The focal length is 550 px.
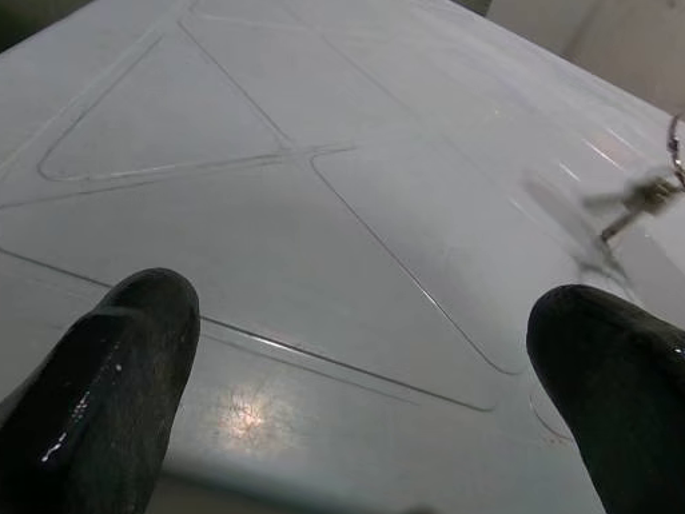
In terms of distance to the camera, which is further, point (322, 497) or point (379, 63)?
point (379, 63)

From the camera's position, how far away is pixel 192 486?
3.78 inches

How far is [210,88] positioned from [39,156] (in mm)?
88

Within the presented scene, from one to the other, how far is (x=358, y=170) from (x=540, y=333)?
0.12 metres

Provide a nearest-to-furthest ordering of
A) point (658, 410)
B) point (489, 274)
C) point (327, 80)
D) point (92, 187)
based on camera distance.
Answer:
point (658, 410) → point (92, 187) → point (489, 274) → point (327, 80)

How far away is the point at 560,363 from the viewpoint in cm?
9.4

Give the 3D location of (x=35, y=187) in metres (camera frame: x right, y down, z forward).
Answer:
(-0.074, -0.017, 0.128)

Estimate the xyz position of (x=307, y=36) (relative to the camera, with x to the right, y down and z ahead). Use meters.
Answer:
(-0.021, -0.133, 0.322)

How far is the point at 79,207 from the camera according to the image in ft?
0.43

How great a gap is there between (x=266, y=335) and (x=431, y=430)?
44mm

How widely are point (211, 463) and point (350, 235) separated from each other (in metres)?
0.09

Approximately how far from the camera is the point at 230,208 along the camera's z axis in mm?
156

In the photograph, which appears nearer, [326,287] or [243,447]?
[243,447]

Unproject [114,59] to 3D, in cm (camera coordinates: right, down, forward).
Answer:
(-8.4, -7.3, 19.5)

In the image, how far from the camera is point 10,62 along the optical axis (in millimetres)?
162

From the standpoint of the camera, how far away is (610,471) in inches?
3.08

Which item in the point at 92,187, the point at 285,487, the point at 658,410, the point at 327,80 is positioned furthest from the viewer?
the point at 327,80

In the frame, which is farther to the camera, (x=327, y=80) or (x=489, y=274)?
(x=327, y=80)

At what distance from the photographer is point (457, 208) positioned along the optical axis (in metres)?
0.22

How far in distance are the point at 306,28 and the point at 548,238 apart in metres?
0.20

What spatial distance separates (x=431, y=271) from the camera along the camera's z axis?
6.93 inches

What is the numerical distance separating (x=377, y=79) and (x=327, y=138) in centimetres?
11.2

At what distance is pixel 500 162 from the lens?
288mm
